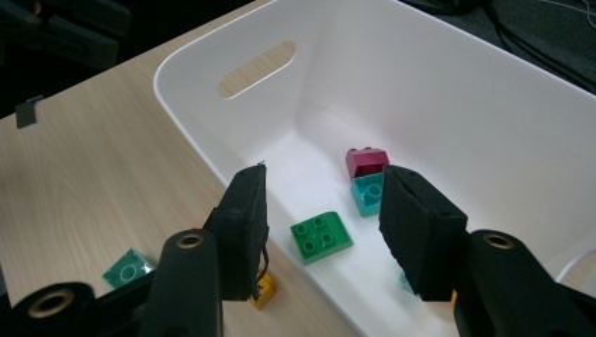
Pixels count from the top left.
**Question:** From this vantage point, how far off is the teal brick located at (x=367, y=193)?
A) 27.4 cm
B) 14.0 cm
**Answer:** A

**Question:** how far the teal brick located at (x=367, y=193) from the green brick located at (x=322, y=236)
A) 5.7 cm
B) 3.8 cm
**Answer:** A

**Question:** how about the spot at pixel (x=536, y=35), is it farther than 80 cm from the camera
A) No
B) Yes
**Answer:** B

**Question:** What's the length of the vector from the spot at pixel (x=536, y=35) to the magenta brick located at (x=367, y=163)?
A) 410.7 cm
B) 259.0 cm
C) 163.4 cm
D) 651.0 cm
**Answer:** C

**Question:** Kindly provide the distance between the spot at pixel (x=346, y=184) and the spot at pixel (x=113, y=270).
A) 9.7 cm
B) 14.7 cm
C) 22.2 cm
D) 6.4 cm
**Answer:** C

**Question:** In this image, is the green brick located at (x=322, y=236) over 10 cm away from the camera?
A) Yes
B) No
**Answer:** A

**Question:** Compute the depth of the magenta brick located at (x=367, y=163) in camera coordinates.
A) 12.1 cm
B) 43.1 cm
C) 28.2 cm
D) 18.5 cm
**Answer:** C

**Question:** Which is the more distant of the spot at pixel (x=346, y=184) and the spot at pixel (x=284, y=47)?
A) the spot at pixel (x=346, y=184)
B) the spot at pixel (x=284, y=47)
**Answer:** B

